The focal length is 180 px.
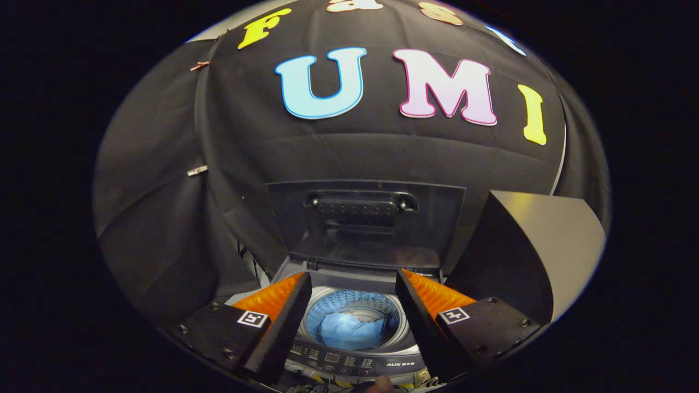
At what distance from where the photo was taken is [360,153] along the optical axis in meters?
0.525

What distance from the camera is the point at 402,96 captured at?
0.421m

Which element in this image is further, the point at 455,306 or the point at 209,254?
the point at 209,254

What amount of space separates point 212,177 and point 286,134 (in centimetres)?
43.6

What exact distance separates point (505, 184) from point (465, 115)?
0.330 metres

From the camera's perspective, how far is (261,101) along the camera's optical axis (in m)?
0.463

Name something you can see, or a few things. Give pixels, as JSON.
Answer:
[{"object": "grey box-like panel", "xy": [551, 245]}, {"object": "top-loading washing machine", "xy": [355, 363]}, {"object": "round drum", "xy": [327, 311]}]

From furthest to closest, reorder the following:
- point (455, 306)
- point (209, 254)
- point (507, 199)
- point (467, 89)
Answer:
point (209, 254) → point (467, 89) → point (507, 199) → point (455, 306)

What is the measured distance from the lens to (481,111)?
0.387m

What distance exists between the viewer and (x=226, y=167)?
60.6 cm

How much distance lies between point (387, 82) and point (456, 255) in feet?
2.618

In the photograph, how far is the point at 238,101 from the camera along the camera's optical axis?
0.463m

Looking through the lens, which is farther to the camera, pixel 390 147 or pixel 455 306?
pixel 390 147

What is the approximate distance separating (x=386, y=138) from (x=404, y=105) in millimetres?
136

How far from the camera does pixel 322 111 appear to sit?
0.473 metres

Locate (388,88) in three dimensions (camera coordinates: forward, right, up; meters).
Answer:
(0.413, 0.101, 0.389)

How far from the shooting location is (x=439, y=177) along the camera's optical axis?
525 millimetres

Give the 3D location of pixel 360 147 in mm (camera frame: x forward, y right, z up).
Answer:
(516, 20, 197)
